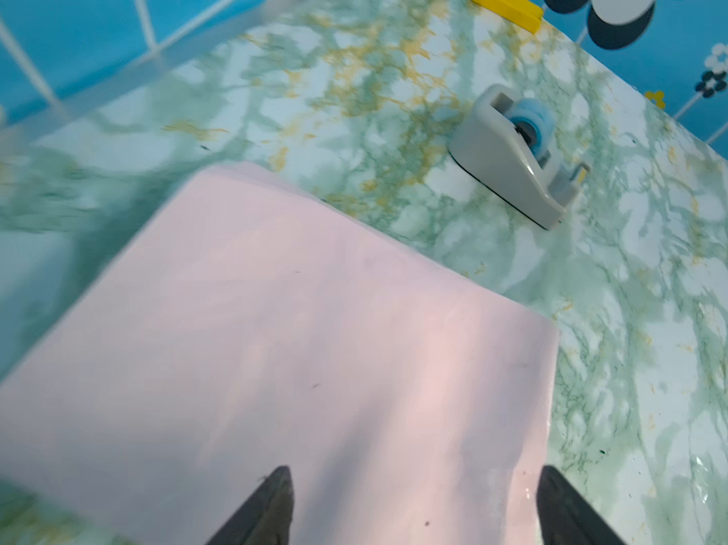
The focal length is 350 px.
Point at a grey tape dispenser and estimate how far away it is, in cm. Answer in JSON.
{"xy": [499, 144], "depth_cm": 27.8}
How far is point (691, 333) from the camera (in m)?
0.313
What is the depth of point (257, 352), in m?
0.146
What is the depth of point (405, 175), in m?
0.291
